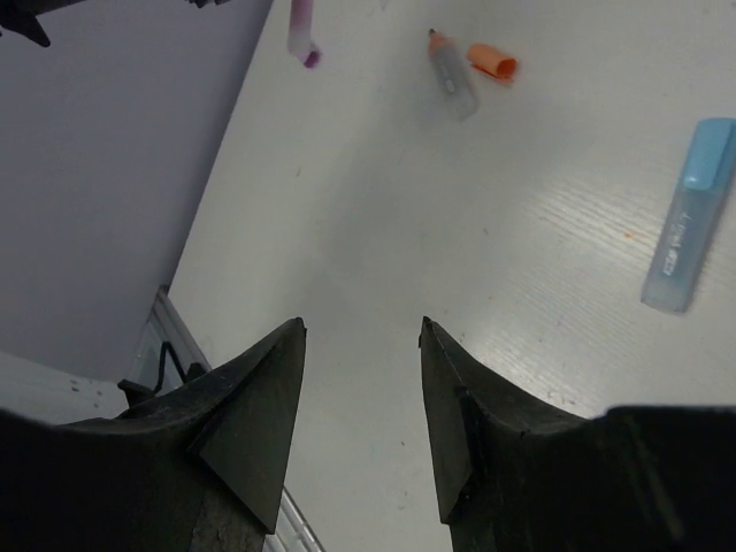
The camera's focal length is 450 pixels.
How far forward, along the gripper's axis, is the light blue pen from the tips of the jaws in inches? 5.1 in
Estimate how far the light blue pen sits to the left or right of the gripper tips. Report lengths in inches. 7.7 in to the right
